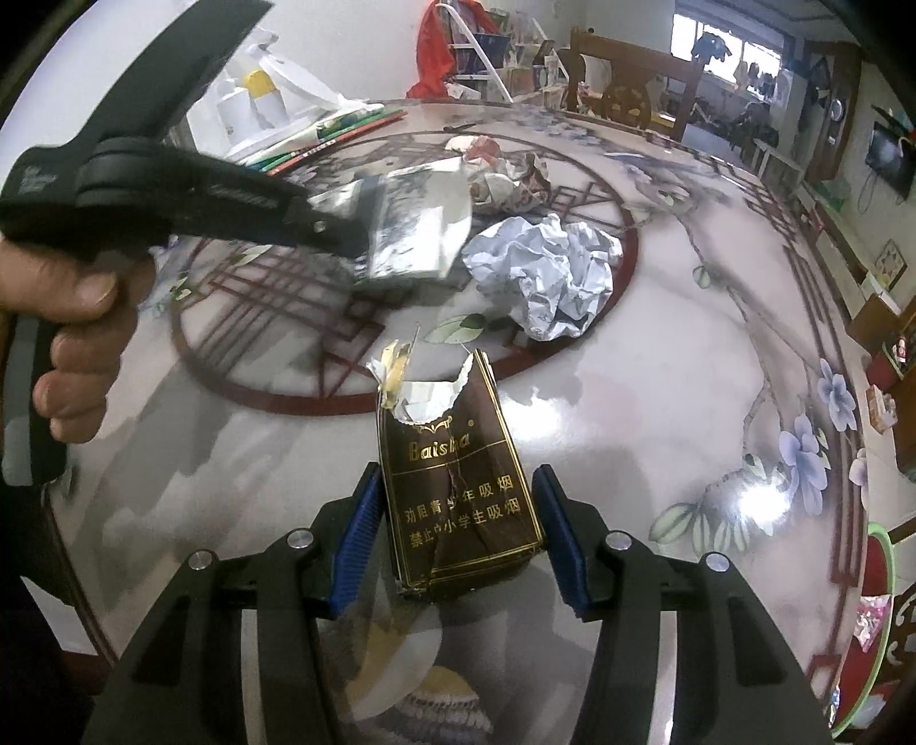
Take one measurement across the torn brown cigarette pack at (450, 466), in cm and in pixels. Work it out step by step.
True size ≈ 4.3 cm
Endpoints: (381, 476), (519, 457)
Size in the image = √((519 - 381)² + (476 - 457)²) = 139 px
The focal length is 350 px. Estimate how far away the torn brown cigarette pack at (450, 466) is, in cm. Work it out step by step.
Depth = focal length × true size / size in the image = 350 × 4.3 / 139 = 10.8 cm
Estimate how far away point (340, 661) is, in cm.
10.2
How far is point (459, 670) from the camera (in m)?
0.100
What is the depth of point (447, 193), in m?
0.161
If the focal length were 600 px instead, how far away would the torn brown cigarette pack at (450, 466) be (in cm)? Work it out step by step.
Depth = focal length × true size / size in the image = 600 × 4.3 / 139 = 18.6 cm
